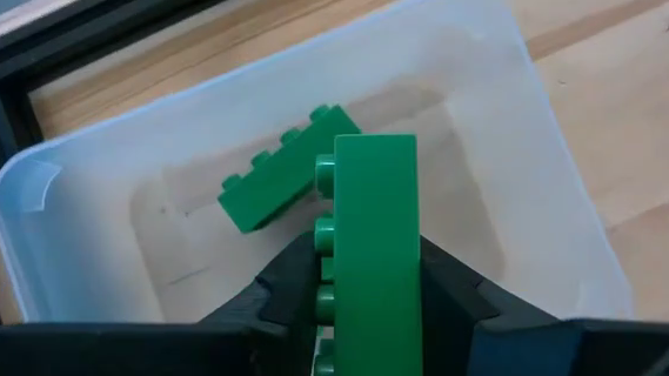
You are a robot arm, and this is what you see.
The spot at pixel (x=243, y=8) is how far from the camera? 0.195 m
The spot at pixel (x=593, y=311) — depth? 0.183 m
please estimate depth for the green block at (x=376, y=228) 0.085 m
Measure the green block at (x=376, y=228) to the spot at pixel (x=341, y=364), straight line. 0.030 m
The spot at pixel (x=452, y=93) is how far from the camera? 0.190 m
Check the photo: how much farther is the spot at pixel (x=542, y=145) than the spot at pixel (x=341, y=364)? 0.107 m
